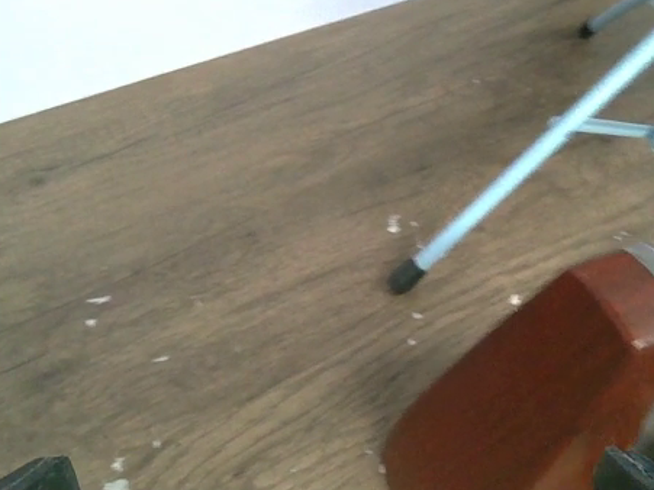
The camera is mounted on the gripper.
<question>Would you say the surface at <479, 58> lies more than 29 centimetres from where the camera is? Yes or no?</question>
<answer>Yes.</answer>
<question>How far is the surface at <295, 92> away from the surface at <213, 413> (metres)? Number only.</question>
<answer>0.341</answer>
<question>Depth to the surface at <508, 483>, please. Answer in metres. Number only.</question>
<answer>0.237</answer>
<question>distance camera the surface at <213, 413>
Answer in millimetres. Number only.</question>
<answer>359</answer>
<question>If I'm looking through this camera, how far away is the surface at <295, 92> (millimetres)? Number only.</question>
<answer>576</answer>
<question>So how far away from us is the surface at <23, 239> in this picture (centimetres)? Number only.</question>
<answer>44.5</answer>
